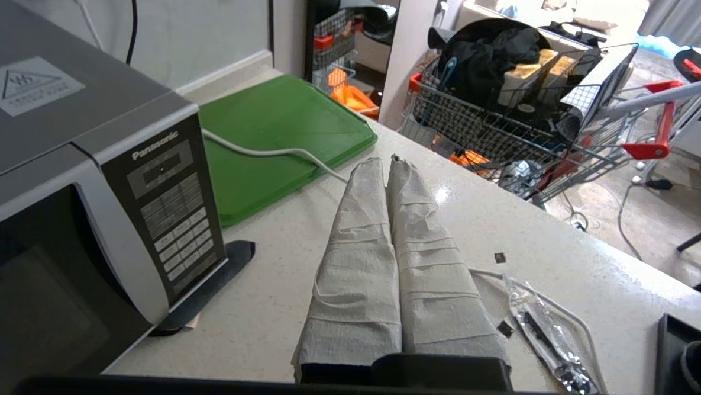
1. Point to the flat green board. Don't guess: give "missing" if it isn't shown.
[280, 132]
